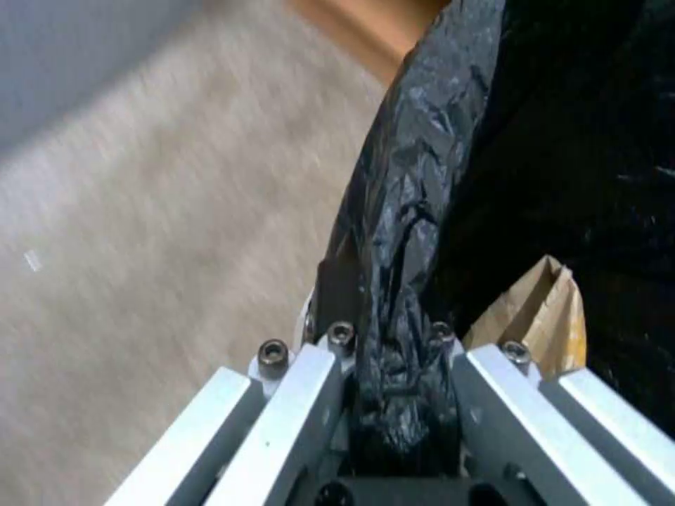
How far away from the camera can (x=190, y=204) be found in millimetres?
452

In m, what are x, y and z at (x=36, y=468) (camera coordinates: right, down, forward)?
(-0.278, 0.150, 0.313)

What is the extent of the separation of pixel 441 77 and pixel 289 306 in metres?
0.351

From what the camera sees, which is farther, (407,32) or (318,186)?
(407,32)

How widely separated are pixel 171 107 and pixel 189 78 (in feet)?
0.176

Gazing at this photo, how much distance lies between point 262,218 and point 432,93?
0.384 meters

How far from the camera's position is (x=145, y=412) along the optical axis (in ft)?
1.159

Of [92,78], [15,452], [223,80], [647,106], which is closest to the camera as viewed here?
[647,106]

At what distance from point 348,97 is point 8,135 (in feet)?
1.554

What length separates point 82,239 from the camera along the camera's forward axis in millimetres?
395

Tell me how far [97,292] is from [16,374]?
3.41 inches

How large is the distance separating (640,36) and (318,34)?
0.573m

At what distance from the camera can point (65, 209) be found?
0.400 m

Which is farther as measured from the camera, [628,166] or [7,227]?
[7,227]

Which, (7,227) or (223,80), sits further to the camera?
(223,80)

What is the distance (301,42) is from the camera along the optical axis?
630mm

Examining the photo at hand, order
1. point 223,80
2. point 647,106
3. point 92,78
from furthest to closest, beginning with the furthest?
point 223,80
point 92,78
point 647,106

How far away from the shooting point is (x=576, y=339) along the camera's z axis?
0.189m

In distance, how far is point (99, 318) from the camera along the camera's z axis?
37.1 cm

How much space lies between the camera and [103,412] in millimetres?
342

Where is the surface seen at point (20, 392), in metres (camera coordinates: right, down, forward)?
(-0.308, 0.103, 0.328)

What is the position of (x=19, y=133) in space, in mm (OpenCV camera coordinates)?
(-389, -107, 413)

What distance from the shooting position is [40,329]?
0.351 meters
